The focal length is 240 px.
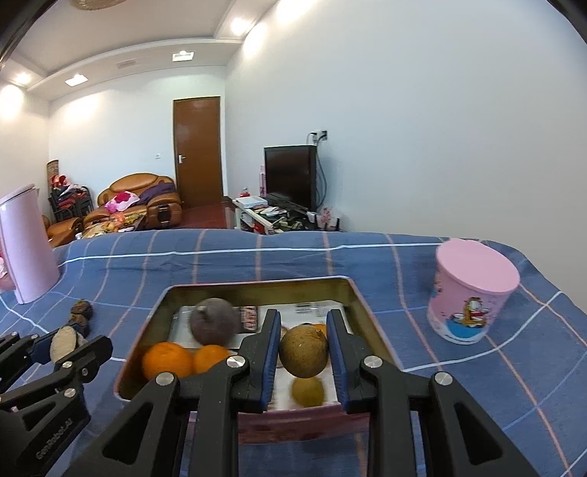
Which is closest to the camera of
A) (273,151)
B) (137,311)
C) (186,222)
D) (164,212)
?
(137,311)

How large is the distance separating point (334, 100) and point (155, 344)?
162.2 cm

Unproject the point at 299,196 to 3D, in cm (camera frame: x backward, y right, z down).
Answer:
(-166.9, 4.4, -29.7)

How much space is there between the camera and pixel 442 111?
76.6cm

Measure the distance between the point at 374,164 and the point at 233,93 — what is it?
3.148 m

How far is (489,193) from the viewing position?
2.179 ft

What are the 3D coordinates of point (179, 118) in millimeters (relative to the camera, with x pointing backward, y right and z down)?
(-3499, -2035, -2168)

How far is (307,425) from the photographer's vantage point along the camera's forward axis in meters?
0.109

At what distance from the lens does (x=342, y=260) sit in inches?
11.51

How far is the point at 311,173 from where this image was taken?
1.494 m

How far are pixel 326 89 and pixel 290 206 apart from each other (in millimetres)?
909

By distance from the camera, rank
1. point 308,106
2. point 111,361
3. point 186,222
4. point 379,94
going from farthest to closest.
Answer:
point 186,222
point 308,106
point 379,94
point 111,361

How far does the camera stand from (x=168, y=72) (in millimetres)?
3073

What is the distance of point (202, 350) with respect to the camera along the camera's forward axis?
16.9 centimetres

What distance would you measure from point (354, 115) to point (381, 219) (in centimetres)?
64.4

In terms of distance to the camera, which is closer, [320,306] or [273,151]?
[320,306]

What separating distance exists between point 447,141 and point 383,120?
0.391 meters

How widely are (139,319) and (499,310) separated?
412mm

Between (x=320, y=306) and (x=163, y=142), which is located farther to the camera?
(x=163, y=142)

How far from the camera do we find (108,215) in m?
2.493

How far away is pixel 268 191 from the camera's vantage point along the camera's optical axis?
213.4 cm

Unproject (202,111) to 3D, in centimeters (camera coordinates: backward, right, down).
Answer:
(-366.4, -166.9, -234.4)

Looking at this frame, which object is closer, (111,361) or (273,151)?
(111,361)
